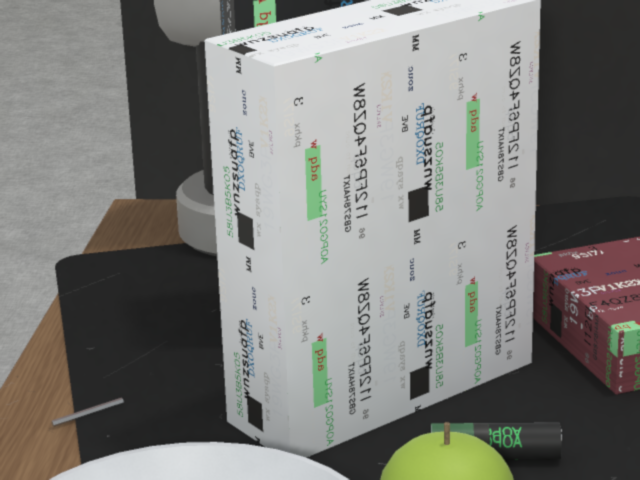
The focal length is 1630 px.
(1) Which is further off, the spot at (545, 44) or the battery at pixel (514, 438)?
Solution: spot at (545, 44)
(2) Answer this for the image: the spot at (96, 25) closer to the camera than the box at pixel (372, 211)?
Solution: no
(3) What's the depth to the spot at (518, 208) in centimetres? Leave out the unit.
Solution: 87.3
